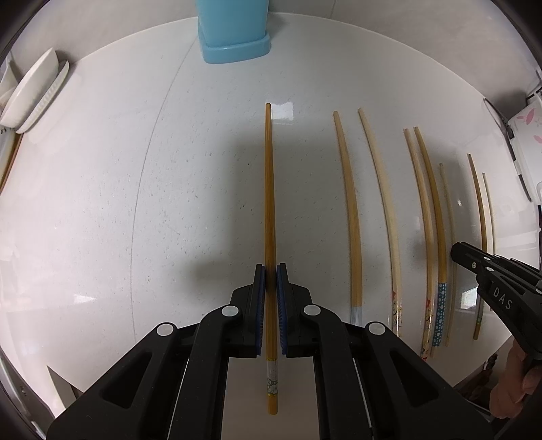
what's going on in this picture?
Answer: a black gripper is over a white surface with several wooden chopsticks laid out on it, and there's a blue container at the far edge.
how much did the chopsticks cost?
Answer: can't tell from the photo
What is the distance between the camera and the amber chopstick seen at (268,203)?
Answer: approx. 15 cm
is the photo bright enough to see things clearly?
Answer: yes, it's well lit
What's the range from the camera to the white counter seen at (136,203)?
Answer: approx. 14 cm
